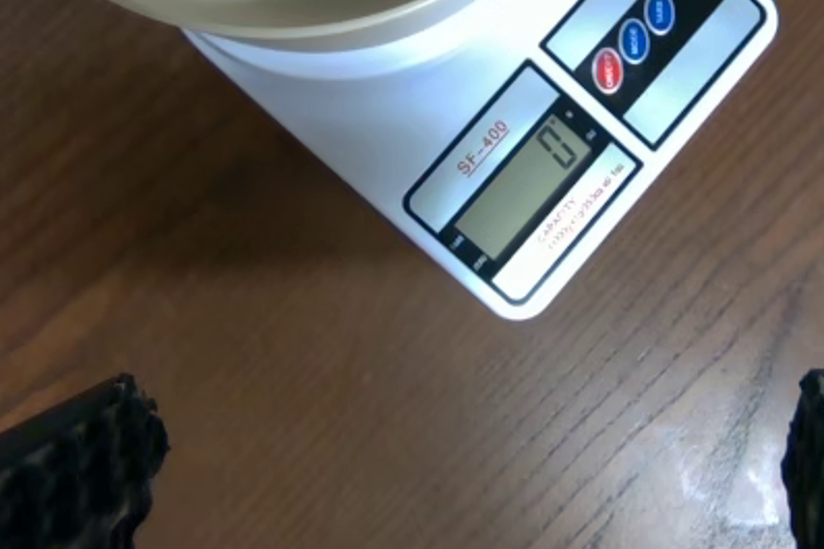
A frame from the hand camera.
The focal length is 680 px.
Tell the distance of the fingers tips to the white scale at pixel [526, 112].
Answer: about 15.3 centimetres
